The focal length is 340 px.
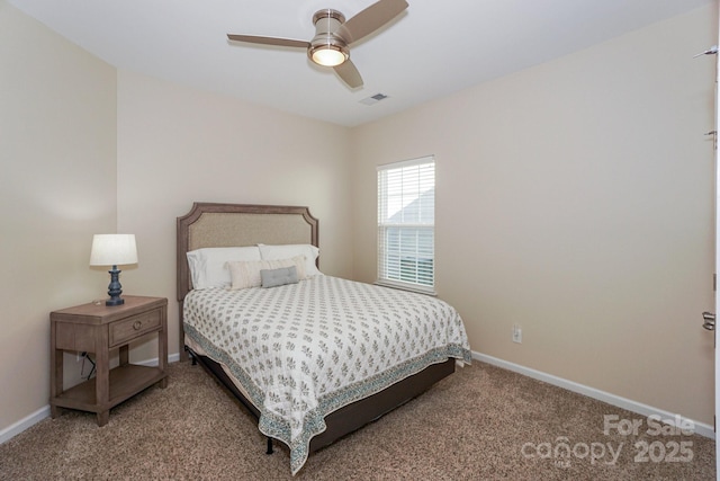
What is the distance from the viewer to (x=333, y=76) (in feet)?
9.91

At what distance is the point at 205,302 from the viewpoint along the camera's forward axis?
8.90 ft

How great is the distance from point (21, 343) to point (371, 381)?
2.22 m

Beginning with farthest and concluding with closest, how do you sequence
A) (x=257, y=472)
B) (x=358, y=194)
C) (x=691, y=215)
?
(x=358, y=194)
(x=691, y=215)
(x=257, y=472)

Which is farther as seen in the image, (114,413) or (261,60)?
(261,60)

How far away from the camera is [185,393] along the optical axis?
259 cm

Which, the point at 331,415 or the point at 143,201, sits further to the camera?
the point at 143,201

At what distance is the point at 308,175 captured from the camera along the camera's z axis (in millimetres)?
4211

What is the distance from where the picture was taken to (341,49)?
1994 mm

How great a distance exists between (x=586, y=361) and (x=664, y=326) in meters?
0.56

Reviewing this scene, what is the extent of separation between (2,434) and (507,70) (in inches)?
171

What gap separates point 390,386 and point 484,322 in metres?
1.44

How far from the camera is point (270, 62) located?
2756 mm

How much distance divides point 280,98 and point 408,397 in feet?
10.0

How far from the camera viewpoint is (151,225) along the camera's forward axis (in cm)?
308

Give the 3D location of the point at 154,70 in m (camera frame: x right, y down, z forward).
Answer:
(-1.77, -1.46, 2.90)

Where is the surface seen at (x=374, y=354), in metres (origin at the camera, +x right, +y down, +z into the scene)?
(0.08, 0.68, 2.03)

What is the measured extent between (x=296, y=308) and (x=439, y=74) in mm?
2316

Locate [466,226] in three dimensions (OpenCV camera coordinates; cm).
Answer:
(105, -13, 332)

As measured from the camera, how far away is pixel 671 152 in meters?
2.16

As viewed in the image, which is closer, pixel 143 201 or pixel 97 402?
pixel 97 402

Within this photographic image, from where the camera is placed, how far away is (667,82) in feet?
7.09

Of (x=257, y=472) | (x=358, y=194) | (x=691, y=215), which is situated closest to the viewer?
(x=257, y=472)
